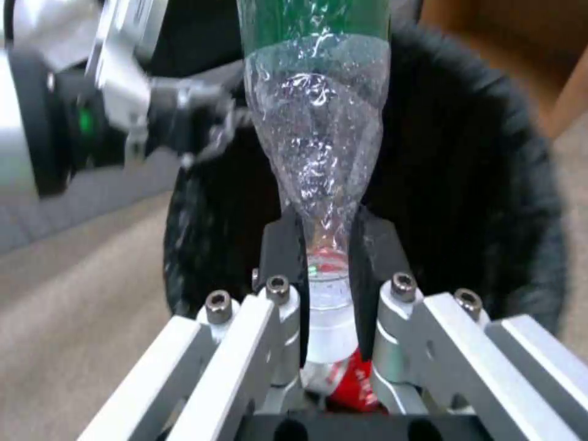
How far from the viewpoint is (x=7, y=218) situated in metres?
0.590

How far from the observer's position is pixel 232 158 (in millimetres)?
278

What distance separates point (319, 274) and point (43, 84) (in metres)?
0.184

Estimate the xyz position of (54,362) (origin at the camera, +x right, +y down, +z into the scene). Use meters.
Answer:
(-0.429, 0.188, 0.528)

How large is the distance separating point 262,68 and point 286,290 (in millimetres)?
64

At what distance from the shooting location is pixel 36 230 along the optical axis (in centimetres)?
62.9

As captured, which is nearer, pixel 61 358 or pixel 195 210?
pixel 195 210

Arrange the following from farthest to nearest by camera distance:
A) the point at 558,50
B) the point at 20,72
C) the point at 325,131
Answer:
the point at 558,50
the point at 20,72
the point at 325,131

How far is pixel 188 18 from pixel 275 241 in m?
0.567

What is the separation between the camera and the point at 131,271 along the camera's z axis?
2.034 ft

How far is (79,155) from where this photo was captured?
0.196 meters

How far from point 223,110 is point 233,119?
1.1cm

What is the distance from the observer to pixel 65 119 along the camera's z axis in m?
0.186

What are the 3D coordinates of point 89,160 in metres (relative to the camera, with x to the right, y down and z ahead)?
(-0.140, -0.031, 0.202)

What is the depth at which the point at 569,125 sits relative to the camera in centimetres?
80.9

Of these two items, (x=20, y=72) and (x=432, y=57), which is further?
(x=432, y=57)

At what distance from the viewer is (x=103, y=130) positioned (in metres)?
0.200

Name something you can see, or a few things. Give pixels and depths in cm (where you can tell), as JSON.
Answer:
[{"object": "bin", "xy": [478, 201]}, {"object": "red-and-white wrapper", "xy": [349, 383]}, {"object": "bottle", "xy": [318, 123], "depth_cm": 10.9}]
